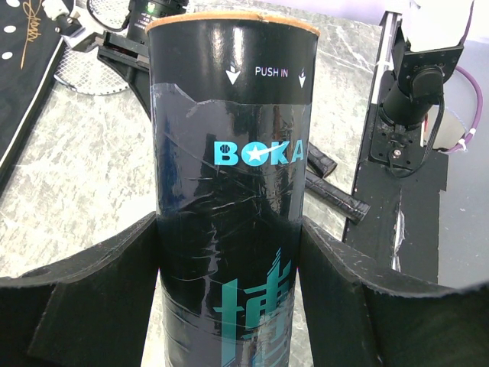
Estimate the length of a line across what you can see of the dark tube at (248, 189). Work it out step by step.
True size ≈ 5.8 cm
Opposite edges: (156, 189), (303, 189)
Size in the image = 303 − 156 = 147 px
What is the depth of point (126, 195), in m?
0.411
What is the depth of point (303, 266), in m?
0.125
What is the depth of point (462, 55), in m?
0.555
